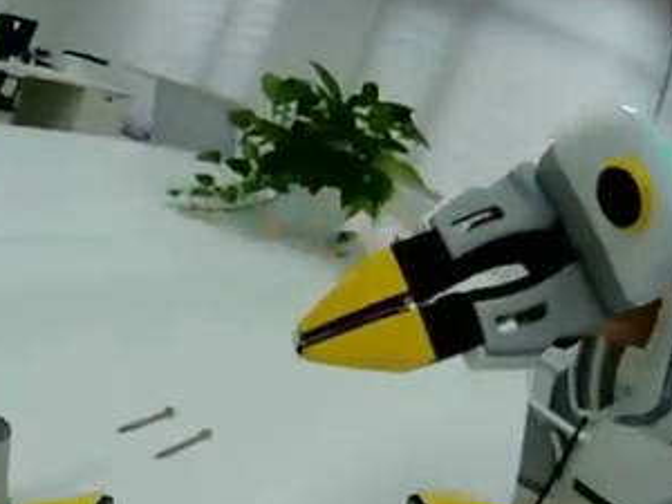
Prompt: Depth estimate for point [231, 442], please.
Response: About 322 millimeters.

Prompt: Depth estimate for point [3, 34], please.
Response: About 2663 millimeters.

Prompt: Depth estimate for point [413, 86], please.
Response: About 2636 millimeters.

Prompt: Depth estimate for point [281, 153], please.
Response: About 915 millimeters.

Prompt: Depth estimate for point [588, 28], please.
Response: About 2173 millimeters.

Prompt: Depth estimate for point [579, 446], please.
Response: About 1072 millimeters.

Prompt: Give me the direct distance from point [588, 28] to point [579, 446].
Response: Just about 2201 millimeters.

